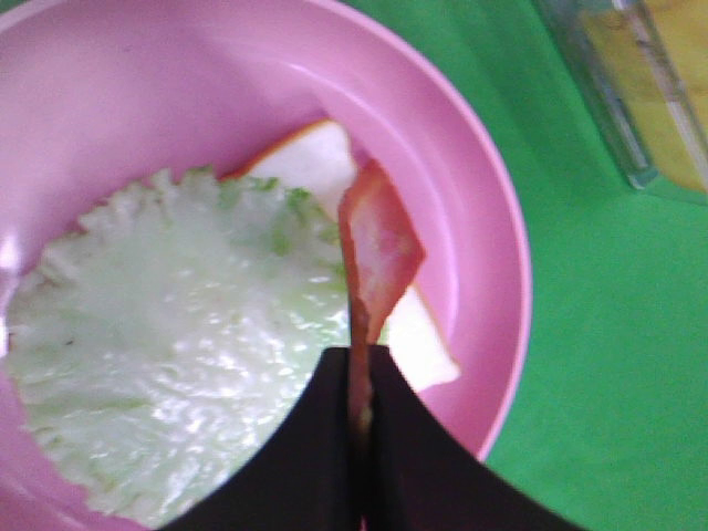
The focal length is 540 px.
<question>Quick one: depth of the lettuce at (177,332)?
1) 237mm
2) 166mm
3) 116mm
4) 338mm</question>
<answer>2</answer>
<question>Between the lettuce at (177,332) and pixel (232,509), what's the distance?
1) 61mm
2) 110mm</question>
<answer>2</answer>
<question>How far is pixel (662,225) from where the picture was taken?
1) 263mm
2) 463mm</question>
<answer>1</answer>
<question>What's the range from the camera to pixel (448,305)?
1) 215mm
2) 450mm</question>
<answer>1</answer>
